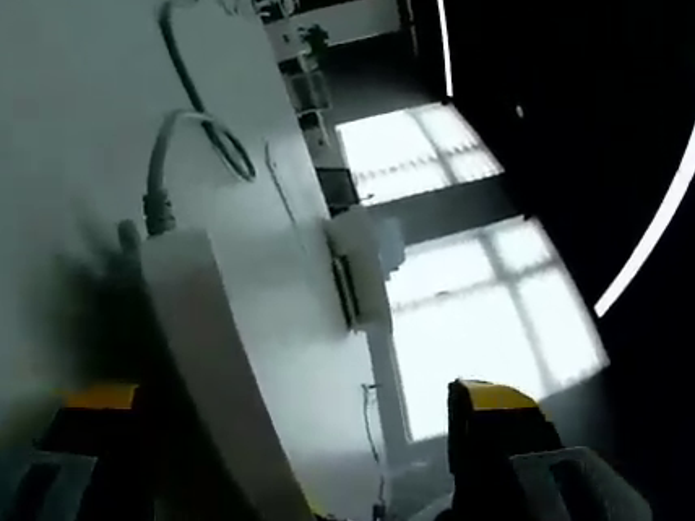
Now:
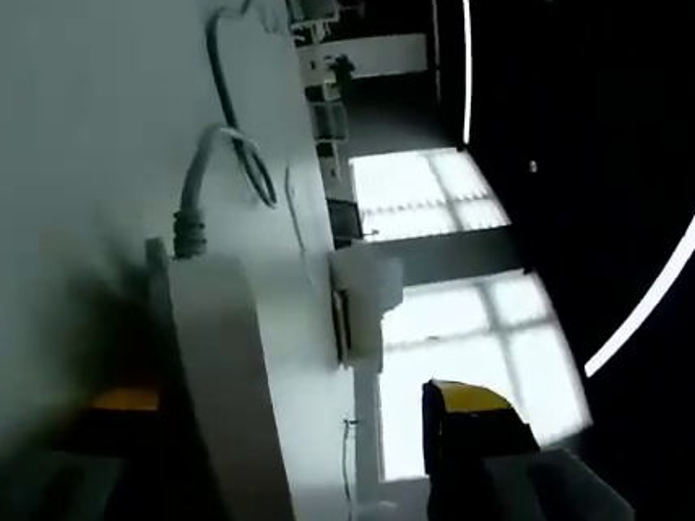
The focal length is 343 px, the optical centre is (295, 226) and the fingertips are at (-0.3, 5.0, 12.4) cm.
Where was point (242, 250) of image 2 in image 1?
[223, 227]
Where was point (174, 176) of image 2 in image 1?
[141, 160]
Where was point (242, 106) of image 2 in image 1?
[207, 89]
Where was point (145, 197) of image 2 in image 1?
[116, 181]
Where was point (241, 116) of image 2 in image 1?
[207, 98]
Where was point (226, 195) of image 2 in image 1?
[200, 176]
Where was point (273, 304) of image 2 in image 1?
[267, 278]
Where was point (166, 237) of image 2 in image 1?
[137, 219]
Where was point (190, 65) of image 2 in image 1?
[149, 54]
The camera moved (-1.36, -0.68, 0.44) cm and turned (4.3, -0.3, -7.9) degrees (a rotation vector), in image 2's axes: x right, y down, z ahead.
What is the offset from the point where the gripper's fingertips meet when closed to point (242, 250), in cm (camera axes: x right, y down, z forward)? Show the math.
In image 1: (223, 227)
Lens distortion: too large to triangulate
Depth by eye ≈ 26.2 cm
Right of the camera = (x - centre x) · depth / focal length = (242 - 295) · 26.2 / 343 = -4.0 cm
Down from the camera = (y - centre y) · depth / focal length = (250 - 226) · 26.2 / 343 = 1.8 cm
From the fingertips = (right, down, depth) - fingertips = (-4.0, 1.8, 26.2) - (-0.3, 5.0, 12.4) = (-3.7, -3.2, 13.8) cm
Between the fingers? no
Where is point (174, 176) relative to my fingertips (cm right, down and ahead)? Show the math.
In image 1: (141, 160)
Lens distortion: too large to triangulate
Depth by eye ≈ 16.6 cm
Right of the camera ≈ -6.2 cm
Down from the camera ≈ -2.6 cm
From the fingertips = (right, down, depth) - fingertips = (-6.2, -2.6, 16.6) - (-0.3, 5.0, 12.4) = (-5.9, -7.6, 4.2) cm
Between the fingers? no
